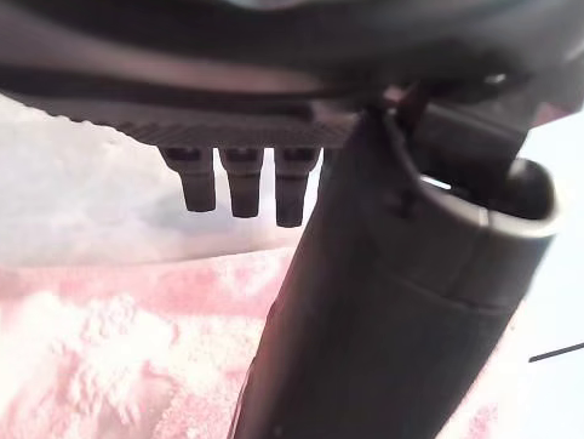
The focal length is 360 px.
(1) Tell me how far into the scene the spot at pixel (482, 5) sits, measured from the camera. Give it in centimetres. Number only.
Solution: 4.4
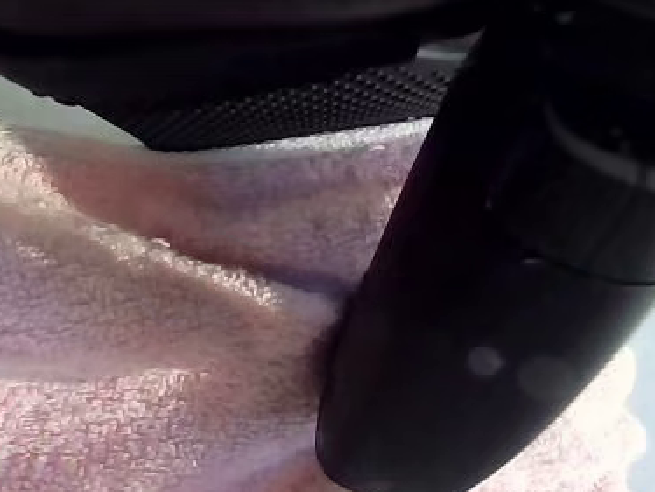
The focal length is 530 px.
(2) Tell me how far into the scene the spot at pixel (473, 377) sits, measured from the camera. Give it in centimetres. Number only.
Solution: 6.4
